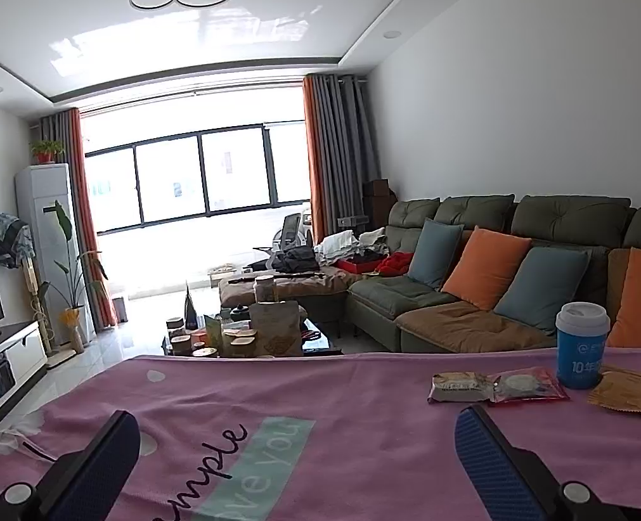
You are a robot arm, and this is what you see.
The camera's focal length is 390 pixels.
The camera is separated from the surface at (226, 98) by 4.16 m.
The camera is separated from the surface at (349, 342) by 2.44 m.
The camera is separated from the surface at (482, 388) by 0.32 m.
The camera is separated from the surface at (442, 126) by 2.72 m.
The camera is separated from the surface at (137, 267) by 4.61 m.
